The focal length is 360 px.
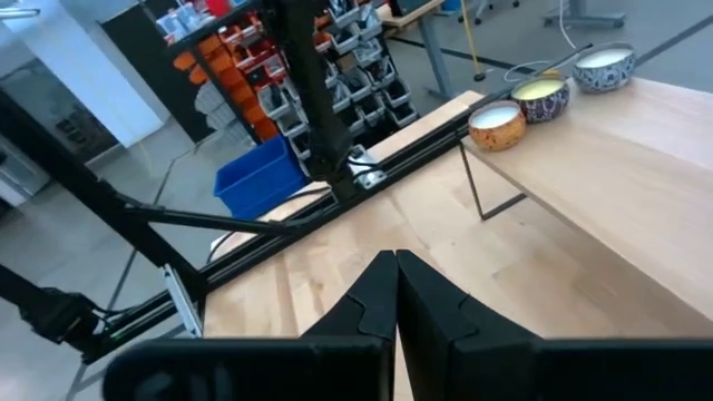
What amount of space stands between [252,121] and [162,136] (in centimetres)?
318.9

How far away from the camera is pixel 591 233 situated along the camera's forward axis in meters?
0.295

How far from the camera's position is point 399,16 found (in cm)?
209.3

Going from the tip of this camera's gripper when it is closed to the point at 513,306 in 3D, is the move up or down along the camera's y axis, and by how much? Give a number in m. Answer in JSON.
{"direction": "down", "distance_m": 0.107}

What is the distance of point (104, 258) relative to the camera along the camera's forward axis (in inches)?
123.73

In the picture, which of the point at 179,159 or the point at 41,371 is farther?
the point at 179,159

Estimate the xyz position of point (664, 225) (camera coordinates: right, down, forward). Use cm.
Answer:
(23.4, 1.7, 27.2)

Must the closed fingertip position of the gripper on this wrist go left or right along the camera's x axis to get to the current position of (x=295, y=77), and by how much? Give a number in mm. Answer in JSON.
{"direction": "left", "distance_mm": 110}

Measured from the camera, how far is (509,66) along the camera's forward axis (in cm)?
273.2

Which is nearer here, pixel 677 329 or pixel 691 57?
pixel 677 329

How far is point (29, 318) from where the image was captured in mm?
651

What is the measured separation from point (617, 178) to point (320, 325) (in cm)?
35.8

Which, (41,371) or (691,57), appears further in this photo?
(41,371)

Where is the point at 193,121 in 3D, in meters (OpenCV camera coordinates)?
(-1.960, -0.965, 4.266)

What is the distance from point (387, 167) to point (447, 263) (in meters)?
0.293

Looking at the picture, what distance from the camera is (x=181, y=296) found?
2.161ft

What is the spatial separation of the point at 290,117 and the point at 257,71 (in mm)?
329

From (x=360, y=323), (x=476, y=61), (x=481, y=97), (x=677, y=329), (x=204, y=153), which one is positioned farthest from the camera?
(x=204, y=153)

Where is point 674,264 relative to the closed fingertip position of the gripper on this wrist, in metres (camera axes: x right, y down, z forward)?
(0.210, 0.024, 0.140)

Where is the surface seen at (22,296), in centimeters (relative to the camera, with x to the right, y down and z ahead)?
(-60.5, 16.9, 64.4)

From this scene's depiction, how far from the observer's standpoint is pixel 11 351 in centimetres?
267.1

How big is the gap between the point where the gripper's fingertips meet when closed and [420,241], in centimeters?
48.6

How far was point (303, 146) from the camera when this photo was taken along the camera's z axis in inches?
93.02

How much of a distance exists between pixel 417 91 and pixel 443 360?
311.1 centimetres

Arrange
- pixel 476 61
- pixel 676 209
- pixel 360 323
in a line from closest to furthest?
1. pixel 360 323
2. pixel 676 209
3. pixel 476 61

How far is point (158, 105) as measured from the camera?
4.502 metres

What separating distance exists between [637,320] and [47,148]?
0.791 meters
